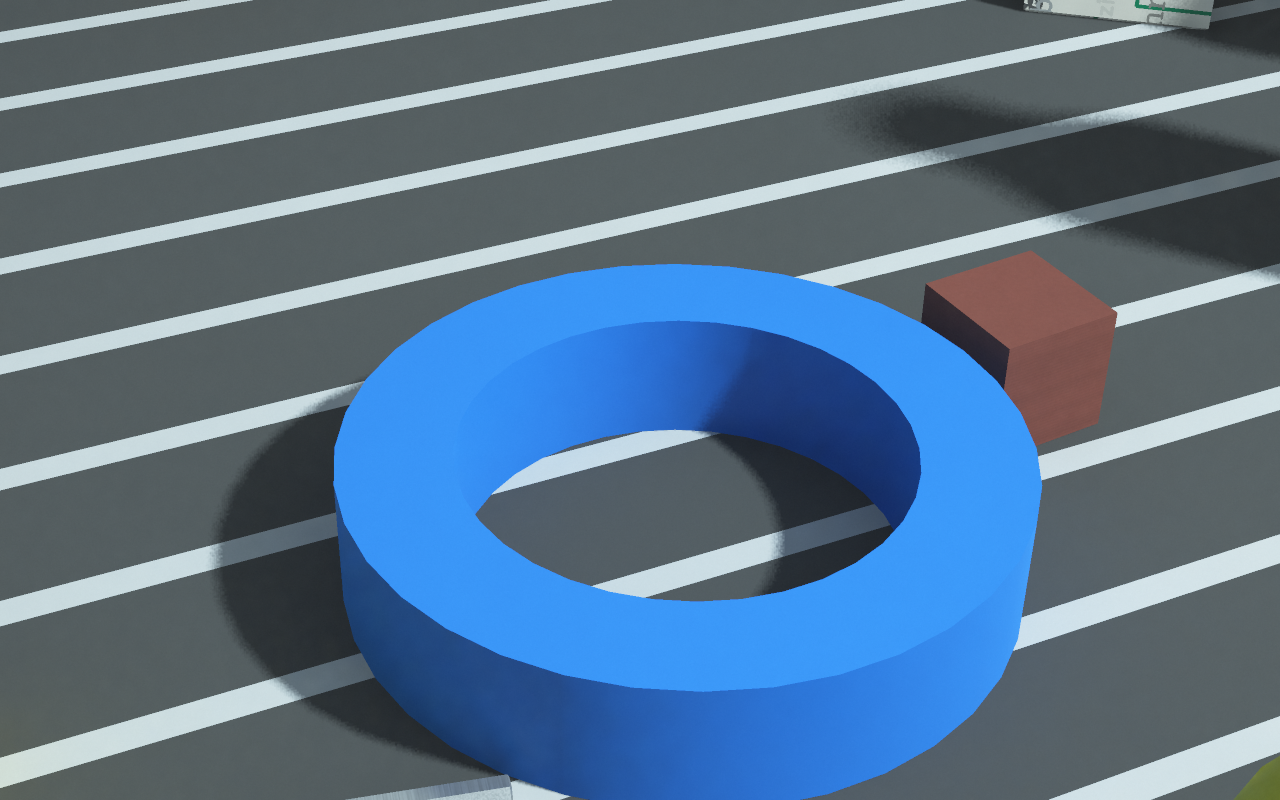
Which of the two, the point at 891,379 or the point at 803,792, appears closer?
the point at 803,792

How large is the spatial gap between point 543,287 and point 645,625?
94mm

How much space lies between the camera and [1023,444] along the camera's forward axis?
0.34m

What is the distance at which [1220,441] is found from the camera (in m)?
0.38

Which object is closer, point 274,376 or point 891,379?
point 891,379

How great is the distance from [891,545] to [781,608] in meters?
0.02

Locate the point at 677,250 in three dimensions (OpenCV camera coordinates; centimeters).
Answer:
(0.8, -3.1, 43.4)

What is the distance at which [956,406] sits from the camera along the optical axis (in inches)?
13.71

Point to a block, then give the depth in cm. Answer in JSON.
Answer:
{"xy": [1029, 338], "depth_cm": 36.5}

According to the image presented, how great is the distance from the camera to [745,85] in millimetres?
497

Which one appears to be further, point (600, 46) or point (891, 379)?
point (600, 46)

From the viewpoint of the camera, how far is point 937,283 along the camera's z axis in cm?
37.9

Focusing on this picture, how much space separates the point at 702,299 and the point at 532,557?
58 millimetres

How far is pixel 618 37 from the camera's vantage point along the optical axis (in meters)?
0.52

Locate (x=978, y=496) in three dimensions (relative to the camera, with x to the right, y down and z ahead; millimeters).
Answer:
(54, 15, 328)

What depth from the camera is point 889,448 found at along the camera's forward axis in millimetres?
355

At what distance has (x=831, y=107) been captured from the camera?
1.603 ft

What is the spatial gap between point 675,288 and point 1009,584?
0.09 metres
